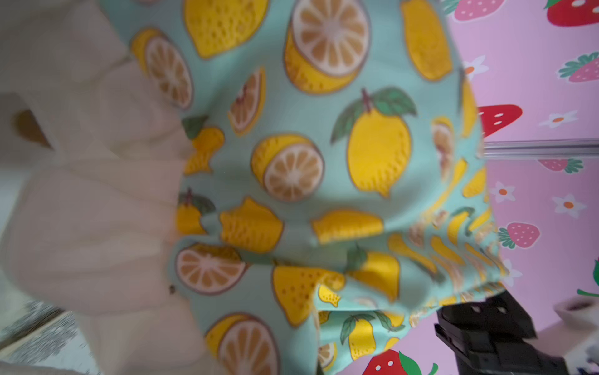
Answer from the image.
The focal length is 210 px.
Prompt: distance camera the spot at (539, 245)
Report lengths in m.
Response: roughly 0.548m

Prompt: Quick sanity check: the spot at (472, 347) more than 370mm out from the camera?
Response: no

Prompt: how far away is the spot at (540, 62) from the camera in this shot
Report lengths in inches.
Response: roughly 15.9in

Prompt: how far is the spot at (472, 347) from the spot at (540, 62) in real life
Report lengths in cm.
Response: roughly 53.4cm

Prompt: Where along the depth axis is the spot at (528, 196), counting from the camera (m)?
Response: roughly 0.587m

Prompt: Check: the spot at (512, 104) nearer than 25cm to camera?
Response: no

